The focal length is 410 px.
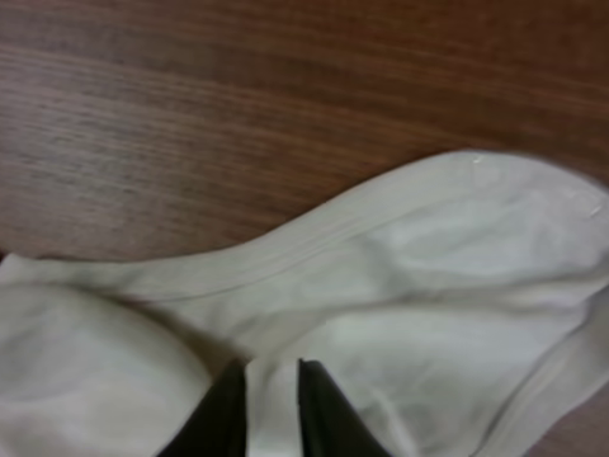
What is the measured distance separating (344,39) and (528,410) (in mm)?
134

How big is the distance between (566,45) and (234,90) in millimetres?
108

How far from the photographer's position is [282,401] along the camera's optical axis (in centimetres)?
13.4

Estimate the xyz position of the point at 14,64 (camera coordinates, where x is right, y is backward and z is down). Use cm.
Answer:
(-10.7, -14.5, -6.1)

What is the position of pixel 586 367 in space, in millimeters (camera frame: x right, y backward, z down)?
(88, -133, 44)

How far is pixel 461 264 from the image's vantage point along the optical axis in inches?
5.33

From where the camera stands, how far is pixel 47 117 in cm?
14.4

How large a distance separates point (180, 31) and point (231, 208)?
65 mm

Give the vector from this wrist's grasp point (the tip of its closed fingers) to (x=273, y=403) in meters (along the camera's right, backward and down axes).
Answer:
(-0.005, -0.040, 0.023)

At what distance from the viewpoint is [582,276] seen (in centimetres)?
13.4

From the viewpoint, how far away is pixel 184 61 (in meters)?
0.141

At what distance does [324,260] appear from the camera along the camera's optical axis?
13.7 centimetres

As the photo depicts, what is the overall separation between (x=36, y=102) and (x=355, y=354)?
0.144 metres

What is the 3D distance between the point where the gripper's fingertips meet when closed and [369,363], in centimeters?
4.8

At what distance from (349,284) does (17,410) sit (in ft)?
0.406

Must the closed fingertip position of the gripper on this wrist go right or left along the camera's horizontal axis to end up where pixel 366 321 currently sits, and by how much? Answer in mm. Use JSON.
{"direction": "right", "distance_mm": 25}

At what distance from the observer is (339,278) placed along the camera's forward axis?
0.444 feet

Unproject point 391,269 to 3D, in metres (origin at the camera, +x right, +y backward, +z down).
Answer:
(0.028, -0.136, 0.013)

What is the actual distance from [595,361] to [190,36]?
0.559 ft

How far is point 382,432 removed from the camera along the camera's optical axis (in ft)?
0.436

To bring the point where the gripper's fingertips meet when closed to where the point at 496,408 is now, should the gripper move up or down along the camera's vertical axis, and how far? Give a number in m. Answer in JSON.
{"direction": "down", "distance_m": 0.023}

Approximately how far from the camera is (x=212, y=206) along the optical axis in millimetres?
140
